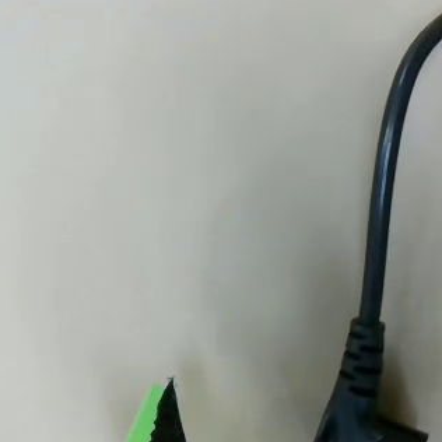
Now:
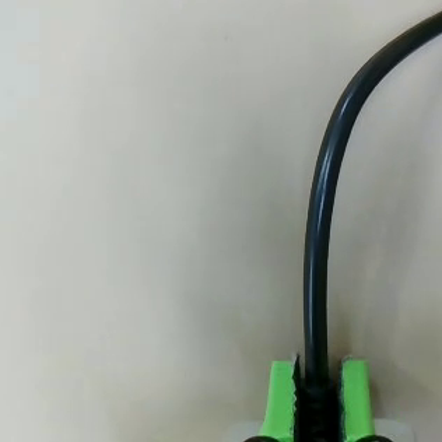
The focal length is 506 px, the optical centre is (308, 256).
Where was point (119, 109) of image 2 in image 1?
[185, 81]
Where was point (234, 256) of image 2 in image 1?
[292, 209]
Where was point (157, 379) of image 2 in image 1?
[218, 328]
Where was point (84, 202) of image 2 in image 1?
[152, 164]
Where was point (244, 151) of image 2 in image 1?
[300, 115]
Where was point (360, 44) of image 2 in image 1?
[400, 21]
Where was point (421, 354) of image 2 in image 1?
out of view
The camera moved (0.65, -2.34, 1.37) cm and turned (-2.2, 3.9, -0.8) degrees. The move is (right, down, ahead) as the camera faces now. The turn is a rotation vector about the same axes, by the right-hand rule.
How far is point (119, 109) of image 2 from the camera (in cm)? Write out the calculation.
Match in image 1: (185, 81)
Lens distortion: too large to triangulate
Estimated depth ~ 15.8 cm
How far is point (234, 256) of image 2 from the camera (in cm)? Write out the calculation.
Match in image 1: (292, 209)
Lens distortion: small
Corrected for the turn = (292, 209) rotated by (2.2, -3.9, 0.8) degrees = (258, 189)
Shift in y = 189 - 256 = -67 px
Pixels from centre = 189 - 256 = -67 px
Depth = (focal length * move down - pixels from centre * move ahead) / shift = (506 * (-2.34) - (-67) * 1.37) / (-67) = (-1184.04 - (-91.79)) / (-67) = -1092.25 / (-67) = 16.3 cm
